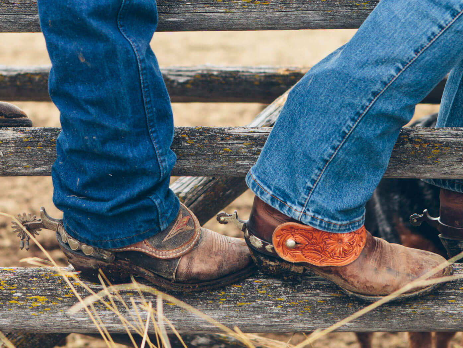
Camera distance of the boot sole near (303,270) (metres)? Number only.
1.34

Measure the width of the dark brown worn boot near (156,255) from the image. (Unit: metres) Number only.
0.13

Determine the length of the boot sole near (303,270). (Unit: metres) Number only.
0.28

